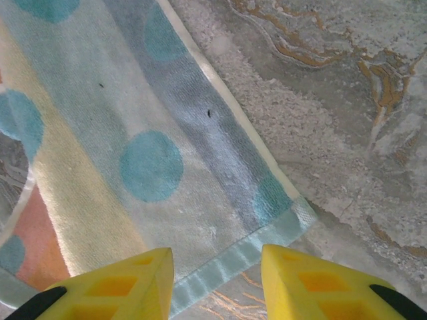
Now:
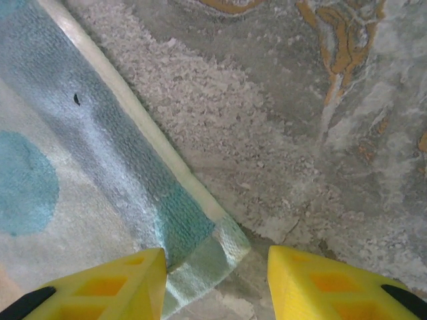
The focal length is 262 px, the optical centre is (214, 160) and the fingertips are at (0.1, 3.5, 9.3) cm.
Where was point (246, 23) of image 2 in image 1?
[323, 72]
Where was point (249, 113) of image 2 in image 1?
[322, 127]
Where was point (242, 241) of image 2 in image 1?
[312, 212]
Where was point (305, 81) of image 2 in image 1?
[361, 110]
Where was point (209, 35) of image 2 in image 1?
[298, 78]
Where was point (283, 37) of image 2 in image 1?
[347, 82]
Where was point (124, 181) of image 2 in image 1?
[234, 167]
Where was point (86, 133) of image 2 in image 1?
[208, 135]
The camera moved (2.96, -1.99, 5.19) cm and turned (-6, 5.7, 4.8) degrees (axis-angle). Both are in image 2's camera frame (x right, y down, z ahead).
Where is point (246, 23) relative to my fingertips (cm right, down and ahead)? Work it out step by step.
In image 1: (323, 72)
Lens distortion: small
Corrected for the turn = (323, 72) rotated by (6, -5.7, -4.8) degrees = (289, 36)
Parallax in x = 289 - 246 = 43 px
Pixels from centre = 289 - 214 = 75 px
Depth = (focal length * move right - pixels from centre * move ahead) / parallax = (262 * 2.96 - 75 * 5.19) / 43 = (775.52 - 389.25) / 43 = 386.27 / 43 = 9.0 cm
Right of the camera = (x - centre x) * depth / focal length = (246 - 214) * 9.0 / 262 = 1.1 cm
Down from the camera = (y - centre y) * depth / focal length = (23 - 160) * 9.0 / 262 = -4.7 cm
From the fingertips = (right, down, depth) - fingertips = (1.1, -4.7, 9.0) - (0.1, 3.5, 9.3) = (1.0, -8.2, -0.3) cm
Between the fingers? no
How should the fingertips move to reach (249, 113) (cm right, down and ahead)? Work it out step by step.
In image 1: (322, 127)
Lens distortion: small
Corrected for the turn = (322, 127) rotated by (6, -5.7, -4.8) degrees = (290, 93)
Parallax in x = 290 - 249 = 41 px
Pixels from centre = 290 - 214 = 76 px
Depth = (focal length * move right - pixels from centre * move ahead) / parallax = (262 * 2.96 - 76 * 5.19) / 41 = (775.52 - 394.44) / 41 = 381.08 / 41 = 9.3 cm
Right of the camera = (x - centre x) * depth / focal length = (249 - 214) * 9.3 / 262 = 1.2 cm
Down from the camera = (y - centre y) * depth / focal length = (113 - 160) * 9.3 / 262 = -1.7 cm
From the fingertips = (right, down, depth) - fingertips = (1.2, -1.7, 9.3) - (0.1, 3.5, 9.3) = (1.1, -5.2, 0.0) cm
Between the fingers? no
